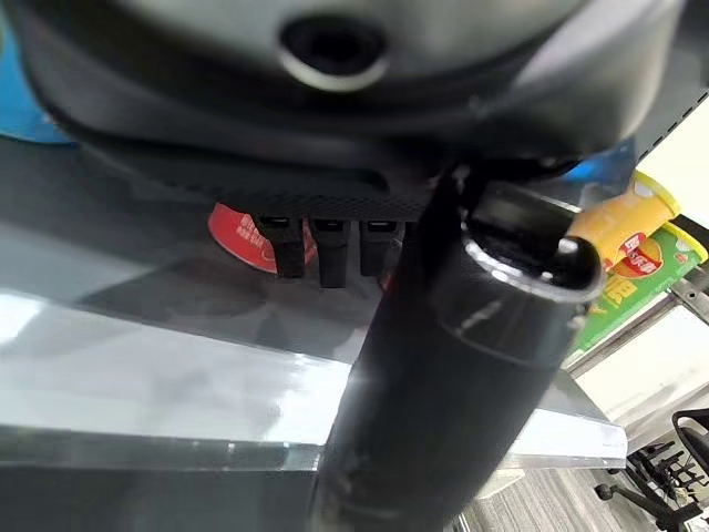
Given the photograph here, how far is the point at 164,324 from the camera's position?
0.152m

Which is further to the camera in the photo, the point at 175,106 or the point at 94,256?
the point at 94,256

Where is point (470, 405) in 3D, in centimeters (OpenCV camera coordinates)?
(1.9, 2.3, 6.3)

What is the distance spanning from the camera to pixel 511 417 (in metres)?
0.064

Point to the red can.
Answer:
(238, 239)

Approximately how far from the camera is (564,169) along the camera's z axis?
5.6 centimetres

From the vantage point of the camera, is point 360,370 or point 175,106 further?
point 360,370

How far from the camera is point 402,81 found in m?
0.046

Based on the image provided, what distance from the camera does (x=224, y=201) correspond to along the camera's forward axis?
78 millimetres

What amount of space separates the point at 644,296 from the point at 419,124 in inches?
16.51

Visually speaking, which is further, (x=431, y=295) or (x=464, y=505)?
(x=464, y=505)

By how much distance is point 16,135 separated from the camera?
0.157 meters

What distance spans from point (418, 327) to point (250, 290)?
0.164 meters

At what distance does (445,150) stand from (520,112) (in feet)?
0.038

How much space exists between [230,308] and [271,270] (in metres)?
0.039

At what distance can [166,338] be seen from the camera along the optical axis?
0.486 feet

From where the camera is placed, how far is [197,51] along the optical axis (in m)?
0.043

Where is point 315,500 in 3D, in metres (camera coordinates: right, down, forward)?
(-0.015, 0.061, 0.093)
